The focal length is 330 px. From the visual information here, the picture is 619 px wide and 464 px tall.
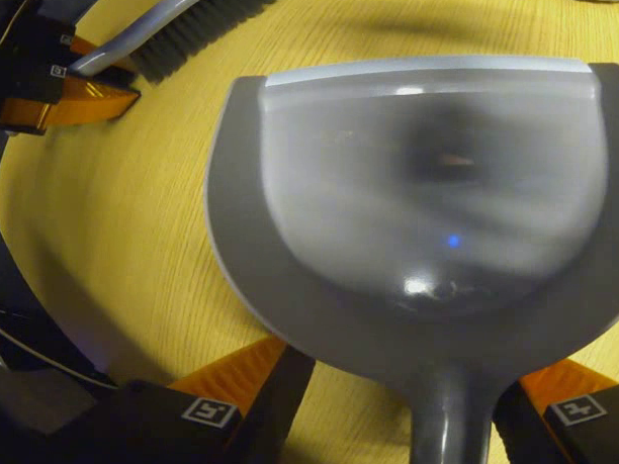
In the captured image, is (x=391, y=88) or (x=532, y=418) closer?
(x=532, y=418)

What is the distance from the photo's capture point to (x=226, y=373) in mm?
112

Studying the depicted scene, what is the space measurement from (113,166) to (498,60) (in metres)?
0.298

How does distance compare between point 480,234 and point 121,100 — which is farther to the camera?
point 121,100

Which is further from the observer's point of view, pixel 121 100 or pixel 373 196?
pixel 121 100

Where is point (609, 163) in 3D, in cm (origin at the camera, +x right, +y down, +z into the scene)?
(14.3, -3.4, 10.3)

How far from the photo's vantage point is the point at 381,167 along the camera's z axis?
0.488ft

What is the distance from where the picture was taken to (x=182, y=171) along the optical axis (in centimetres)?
20.9

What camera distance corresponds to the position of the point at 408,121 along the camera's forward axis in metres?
0.144

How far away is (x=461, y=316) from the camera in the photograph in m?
0.130

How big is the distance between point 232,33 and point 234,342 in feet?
0.832

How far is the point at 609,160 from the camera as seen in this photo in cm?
10.2

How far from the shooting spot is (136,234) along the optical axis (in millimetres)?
223

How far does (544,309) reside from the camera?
106mm

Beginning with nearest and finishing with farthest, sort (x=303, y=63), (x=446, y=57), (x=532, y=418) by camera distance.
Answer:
(x=532, y=418), (x=446, y=57), (x=303, y=63)

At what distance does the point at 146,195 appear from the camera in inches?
8.72

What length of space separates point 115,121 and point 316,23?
208mm

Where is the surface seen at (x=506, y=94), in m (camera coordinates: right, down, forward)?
(0.095, -0.077, 0.124)

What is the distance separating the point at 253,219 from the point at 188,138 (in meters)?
0.104

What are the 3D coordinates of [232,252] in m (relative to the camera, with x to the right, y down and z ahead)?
(-0.033, 0.010, 0.135)

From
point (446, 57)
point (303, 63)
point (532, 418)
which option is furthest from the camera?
point (303, 63)

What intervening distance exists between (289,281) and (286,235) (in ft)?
0.097

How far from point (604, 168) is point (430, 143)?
0.093 metres
